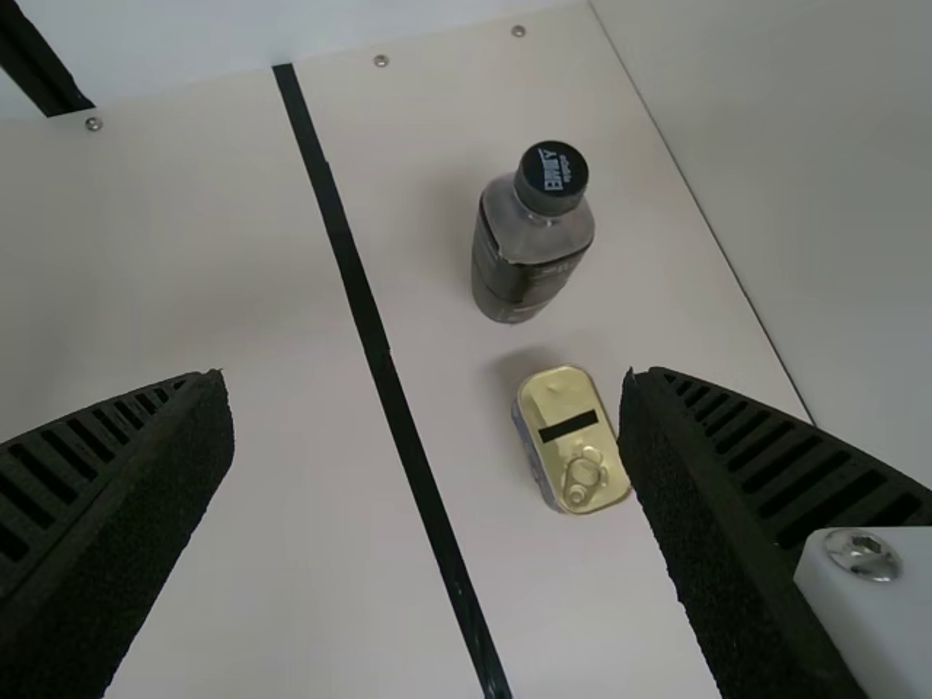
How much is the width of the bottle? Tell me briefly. Approximately 7.5 centimetres.
